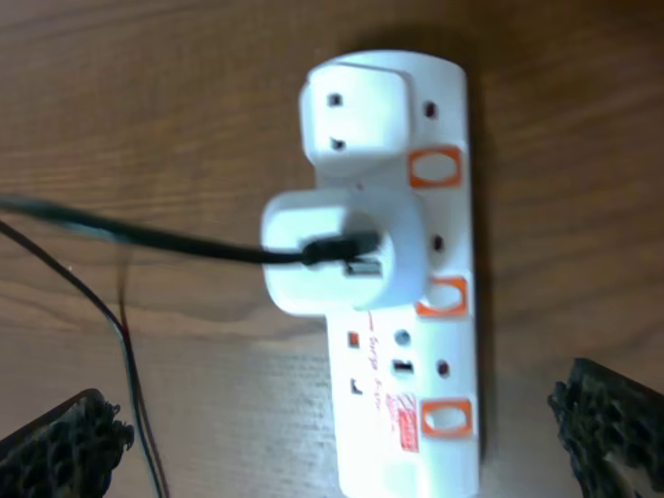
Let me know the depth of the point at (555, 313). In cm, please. 20.6 centimeters
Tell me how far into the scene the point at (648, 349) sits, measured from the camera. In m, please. 0.195 meters
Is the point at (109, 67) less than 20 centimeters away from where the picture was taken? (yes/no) no
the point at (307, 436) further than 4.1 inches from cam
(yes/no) yes
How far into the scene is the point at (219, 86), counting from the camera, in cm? 25.1 centimeters
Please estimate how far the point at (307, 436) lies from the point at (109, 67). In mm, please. 256 millimeters
